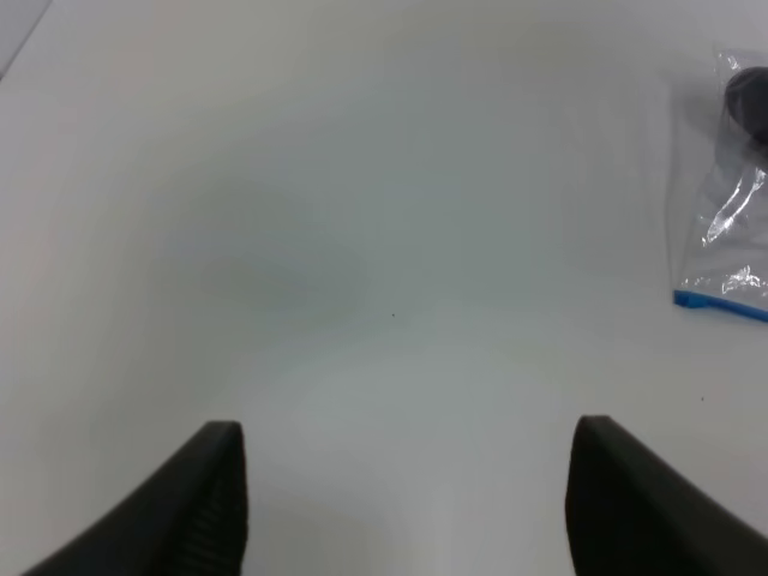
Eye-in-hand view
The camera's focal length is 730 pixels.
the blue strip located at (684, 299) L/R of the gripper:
right
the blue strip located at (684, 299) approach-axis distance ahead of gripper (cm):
29.7
